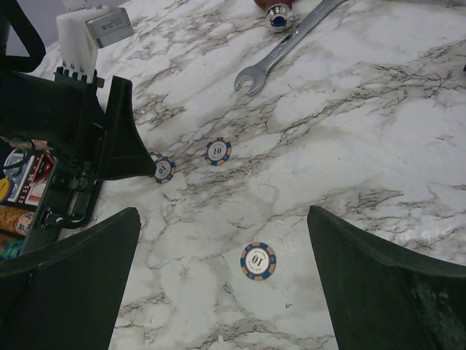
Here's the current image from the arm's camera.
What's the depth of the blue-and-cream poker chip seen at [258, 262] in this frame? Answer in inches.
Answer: Close to 12.1 inches.
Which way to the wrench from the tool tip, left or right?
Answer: From what I can see, right.
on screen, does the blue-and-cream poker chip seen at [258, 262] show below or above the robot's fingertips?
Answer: The blue-and-cream poker chip seen at [258, 262] appears below the robot's fingertips in the camera image.
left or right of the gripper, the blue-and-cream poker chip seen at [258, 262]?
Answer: Easy: right.
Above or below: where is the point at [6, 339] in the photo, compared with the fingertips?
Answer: The point at [6, 339] appears below the fingertips in the photo.
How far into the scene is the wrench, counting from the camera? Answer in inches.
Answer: Roughly 15.3 inches.
